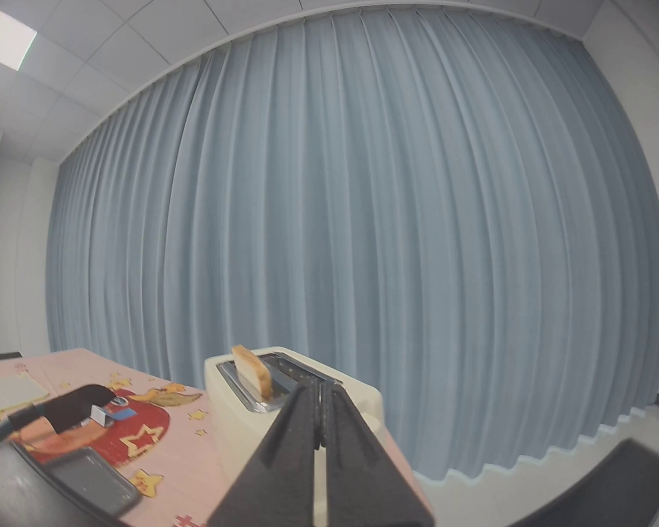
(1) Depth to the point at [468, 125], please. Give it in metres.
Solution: Estimated at 0.862 metres.
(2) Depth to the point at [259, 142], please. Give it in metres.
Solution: Estimated at 1.031 metres.
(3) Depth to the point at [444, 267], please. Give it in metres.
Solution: Estimated at 0.867 metres.
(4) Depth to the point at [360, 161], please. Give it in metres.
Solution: Estimated at 0.948 metres.
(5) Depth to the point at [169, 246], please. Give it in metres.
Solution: Estimated at 1.052 metres.
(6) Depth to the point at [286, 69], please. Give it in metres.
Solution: Estimated at 1.073 metres.
